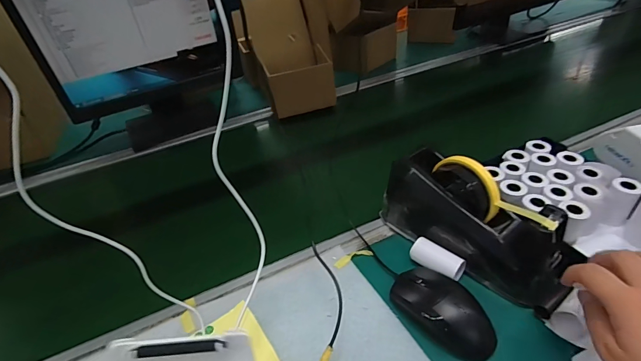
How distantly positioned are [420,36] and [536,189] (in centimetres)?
77.0

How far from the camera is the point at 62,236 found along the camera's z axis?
1.726ft

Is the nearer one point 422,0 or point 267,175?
point 267,175

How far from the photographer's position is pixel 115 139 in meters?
0.782

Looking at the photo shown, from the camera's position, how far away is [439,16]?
1.013m

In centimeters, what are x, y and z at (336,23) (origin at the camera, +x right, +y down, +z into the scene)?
(4.0, -39.1, 88.1)

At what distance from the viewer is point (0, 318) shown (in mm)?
468

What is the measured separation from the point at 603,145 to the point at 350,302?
438mm

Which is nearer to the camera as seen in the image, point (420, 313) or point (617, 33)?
point (420, 313)

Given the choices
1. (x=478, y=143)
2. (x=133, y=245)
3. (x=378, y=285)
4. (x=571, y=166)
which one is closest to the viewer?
(x=378, y=285)

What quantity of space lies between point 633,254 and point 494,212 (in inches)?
4.91

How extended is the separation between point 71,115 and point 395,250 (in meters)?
0.669

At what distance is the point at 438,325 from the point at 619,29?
132.7cm

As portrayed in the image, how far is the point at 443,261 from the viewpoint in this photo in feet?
1.352

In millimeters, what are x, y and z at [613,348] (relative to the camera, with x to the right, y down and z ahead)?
(216, 124, 261)

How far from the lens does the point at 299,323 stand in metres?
0.394

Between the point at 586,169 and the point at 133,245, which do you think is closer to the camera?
the point at 586,169

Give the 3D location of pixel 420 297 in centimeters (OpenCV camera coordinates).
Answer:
(11.1, 12.9, 39.2)

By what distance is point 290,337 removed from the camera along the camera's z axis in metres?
0.382

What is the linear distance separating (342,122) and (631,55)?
913mm

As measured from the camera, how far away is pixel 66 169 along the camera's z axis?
0.709 m

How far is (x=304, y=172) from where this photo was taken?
2.197 feet

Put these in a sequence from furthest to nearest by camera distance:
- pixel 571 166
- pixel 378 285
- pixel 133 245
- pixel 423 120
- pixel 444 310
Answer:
pixel 423 120 > pixel 133 245 > pixel 571 166 > pixel 378 285 > pixel 444 310
